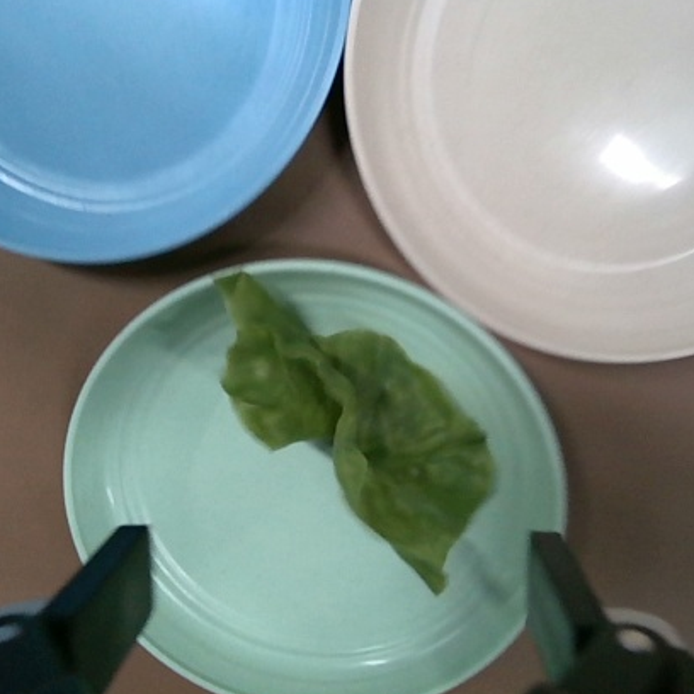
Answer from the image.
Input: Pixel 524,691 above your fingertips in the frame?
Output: no
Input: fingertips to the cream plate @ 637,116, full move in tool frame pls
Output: right: 9.4 centimetres / up: 12.3 centimetres / forward: 6.3 centimetres
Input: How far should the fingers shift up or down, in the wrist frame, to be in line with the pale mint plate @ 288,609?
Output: down: 6.9 centimetres
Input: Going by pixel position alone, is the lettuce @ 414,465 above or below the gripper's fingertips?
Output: above
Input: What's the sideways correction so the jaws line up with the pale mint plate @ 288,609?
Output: left: 2.9 centimetres
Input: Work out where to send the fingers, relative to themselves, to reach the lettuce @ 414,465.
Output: right: 2.1 centimetres / up: 0.3 centimetres / forward: 7.1 centimetres
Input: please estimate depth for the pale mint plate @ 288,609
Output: 27.3 centimetres
